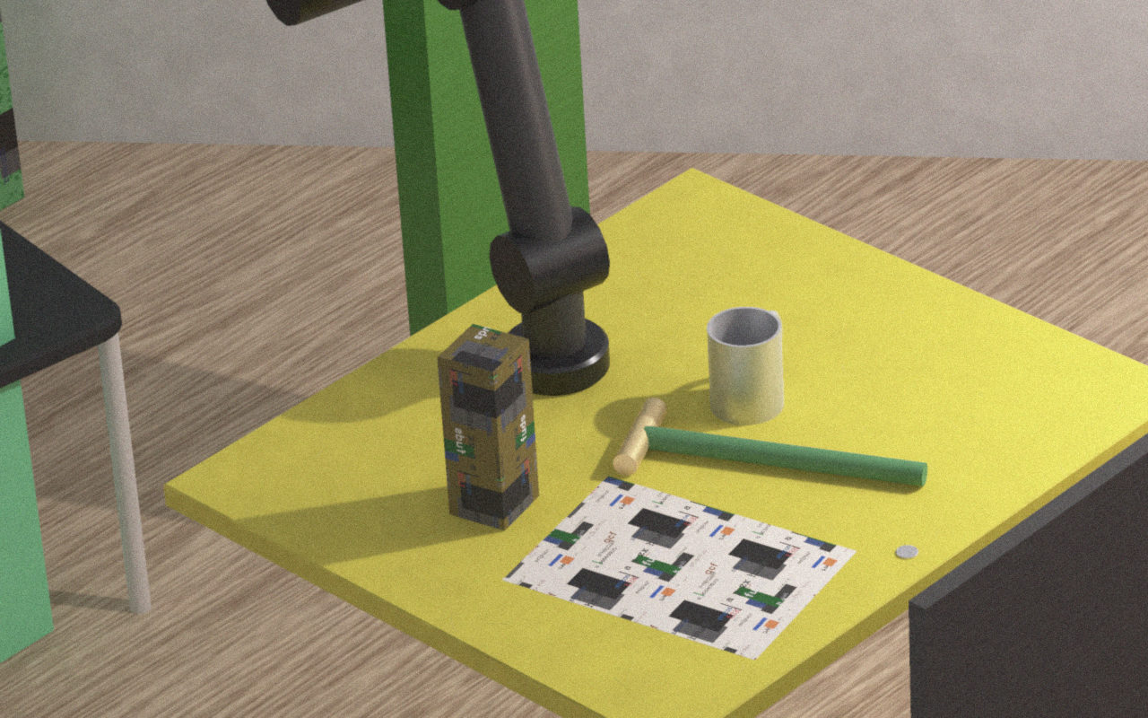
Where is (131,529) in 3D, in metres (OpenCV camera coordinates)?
(-0.576, 0.221, 6.538)

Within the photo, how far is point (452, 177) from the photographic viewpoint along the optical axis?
634.8cm

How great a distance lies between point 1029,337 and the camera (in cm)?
545.5

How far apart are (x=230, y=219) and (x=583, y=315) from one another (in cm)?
210.2

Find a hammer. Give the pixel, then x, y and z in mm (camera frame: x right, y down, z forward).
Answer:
(754, 451), at (189, 97, 5261)

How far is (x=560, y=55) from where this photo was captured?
21.069 feet

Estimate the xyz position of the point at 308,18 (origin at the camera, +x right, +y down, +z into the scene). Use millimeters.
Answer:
(-286, -365, 5394)

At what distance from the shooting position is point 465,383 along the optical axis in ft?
16.794

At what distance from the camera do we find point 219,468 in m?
5.322

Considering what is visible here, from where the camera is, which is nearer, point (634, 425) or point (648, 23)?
point (634, 425)

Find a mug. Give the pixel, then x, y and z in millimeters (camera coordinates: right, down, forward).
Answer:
(745, 365), at (181, 7, 5298)

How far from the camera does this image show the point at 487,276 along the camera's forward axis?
6.471 metres

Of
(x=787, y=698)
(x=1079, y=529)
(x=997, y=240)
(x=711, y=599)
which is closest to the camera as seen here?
(x=1079, y=529)

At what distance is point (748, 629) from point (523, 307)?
1.689 feet

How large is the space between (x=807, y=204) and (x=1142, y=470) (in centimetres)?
274.1

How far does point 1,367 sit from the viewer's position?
628.1 centimetres

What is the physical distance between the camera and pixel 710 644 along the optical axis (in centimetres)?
501.4

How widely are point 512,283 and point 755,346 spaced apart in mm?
276

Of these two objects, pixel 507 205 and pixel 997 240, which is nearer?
pixel 507 205
